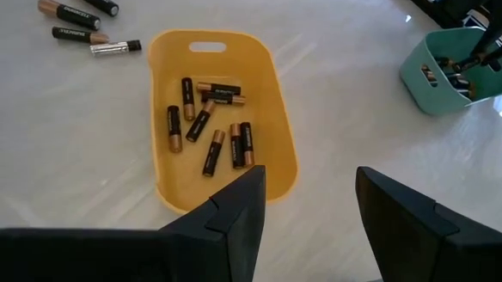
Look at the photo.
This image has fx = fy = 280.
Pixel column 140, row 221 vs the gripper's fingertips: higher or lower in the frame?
lower

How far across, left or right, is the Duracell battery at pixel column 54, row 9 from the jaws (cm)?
left: 21.9 cm

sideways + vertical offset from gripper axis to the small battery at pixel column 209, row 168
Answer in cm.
left: 7.0 cm, down: 6.0 cm

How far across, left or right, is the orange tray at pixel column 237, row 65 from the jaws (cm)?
left: 5.2 cm

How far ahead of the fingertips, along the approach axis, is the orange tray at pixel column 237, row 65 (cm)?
approx. 19.5 cm

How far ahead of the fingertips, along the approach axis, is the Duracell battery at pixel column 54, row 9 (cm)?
approx. 18.3 cm

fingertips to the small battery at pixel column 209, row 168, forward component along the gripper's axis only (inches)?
approx. 4.8 in

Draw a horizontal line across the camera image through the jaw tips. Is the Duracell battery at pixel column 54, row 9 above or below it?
above

